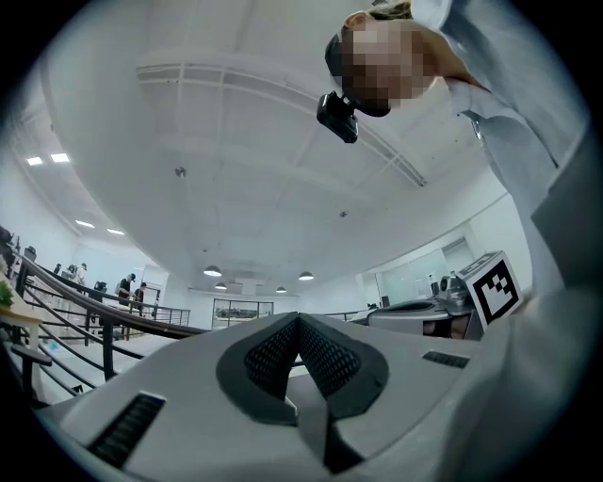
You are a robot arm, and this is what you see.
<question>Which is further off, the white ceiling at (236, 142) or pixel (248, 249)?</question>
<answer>Pixel (248, 249), I'd say.</answer>
